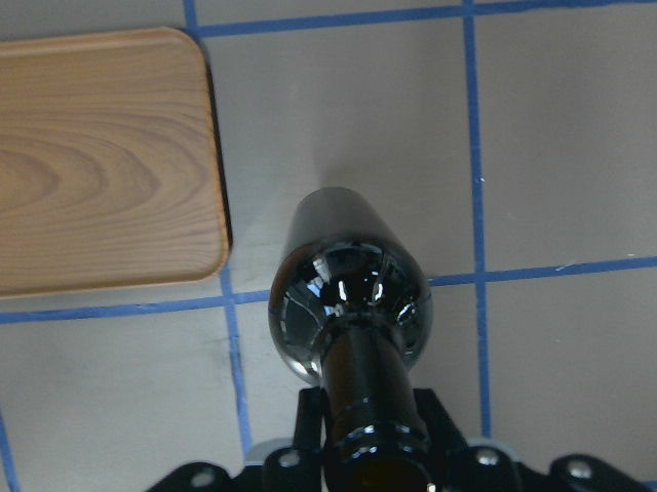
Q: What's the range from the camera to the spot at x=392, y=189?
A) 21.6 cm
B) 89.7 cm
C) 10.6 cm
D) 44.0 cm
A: D)
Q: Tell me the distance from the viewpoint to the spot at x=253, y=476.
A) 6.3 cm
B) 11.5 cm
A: B)
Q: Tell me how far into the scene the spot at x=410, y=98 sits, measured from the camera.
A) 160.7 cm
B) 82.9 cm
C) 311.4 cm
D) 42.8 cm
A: D)
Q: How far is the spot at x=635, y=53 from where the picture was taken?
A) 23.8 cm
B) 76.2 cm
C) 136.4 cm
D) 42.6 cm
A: D)
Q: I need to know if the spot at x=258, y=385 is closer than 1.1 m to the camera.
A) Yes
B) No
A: A)
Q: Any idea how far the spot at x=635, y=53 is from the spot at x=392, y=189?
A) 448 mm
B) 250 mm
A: B)
